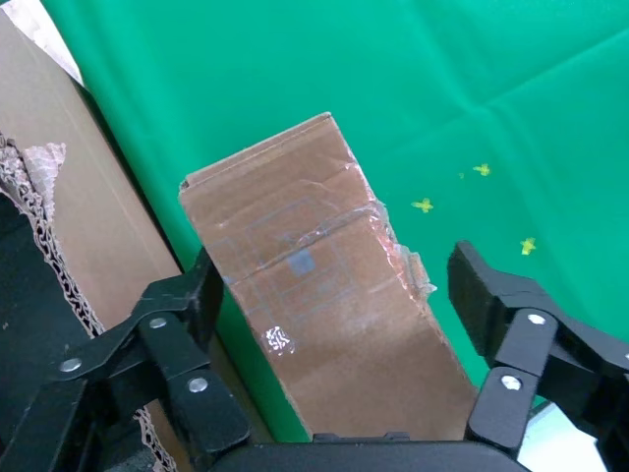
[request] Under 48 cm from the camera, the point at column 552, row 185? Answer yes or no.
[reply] yes
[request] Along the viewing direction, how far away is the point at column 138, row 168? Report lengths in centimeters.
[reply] 34 cm
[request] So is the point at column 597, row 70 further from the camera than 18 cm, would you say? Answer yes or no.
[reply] yes
